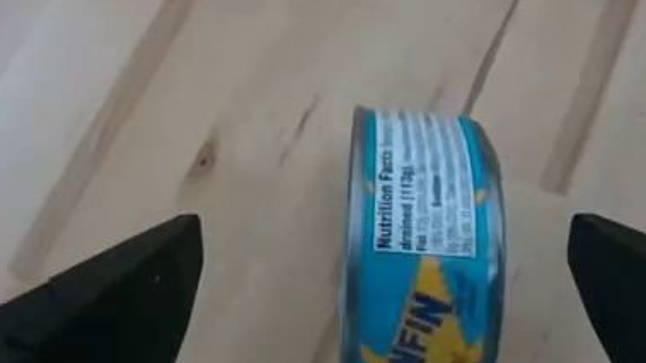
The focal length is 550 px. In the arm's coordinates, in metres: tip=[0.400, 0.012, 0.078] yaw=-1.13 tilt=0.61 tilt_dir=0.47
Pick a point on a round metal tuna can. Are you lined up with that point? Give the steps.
Round metal tuna can: at (423, 288)
Where the gripper would land if lowered vertically: (387, 238)
Error right in the picture: about 0.007 m
Error up in the picture: about -0.010 m
Picture right, in the arm's axes = (cos(yaw), sin(yaw)) = (cos(-1.13), sin(-1.13)) = (0.427, -0.904)
Picture up, in the arm's axes = (-sin(yaw), cos(yaw)) = (0.904, 0.427)
Move = error right * picture right + error up * picture up = 0.007 * (0.427, -0.904) + (-0.010) * (0.904, 0.427) = (-0.006, -0.011) m
Target = tip + move = (0.400, 0.012) + (-0.006, -0.011) = (0.394, 0.001) m
Distance to move = sqrt((-0.006)^2 + (-0.011)^2) = 0.013 m
Lined up (within 0.02 m)? 0.013 < 0.02, so yes
